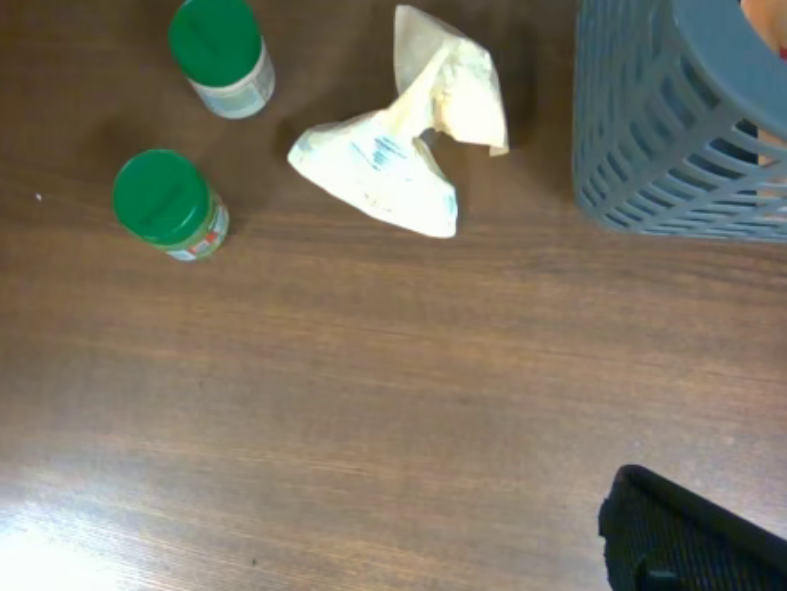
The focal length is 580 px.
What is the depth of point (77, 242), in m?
0.507
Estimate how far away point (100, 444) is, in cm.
47.9
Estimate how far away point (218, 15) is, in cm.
42.8
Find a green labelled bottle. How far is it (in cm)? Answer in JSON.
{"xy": [170, 209], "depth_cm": 41.0}
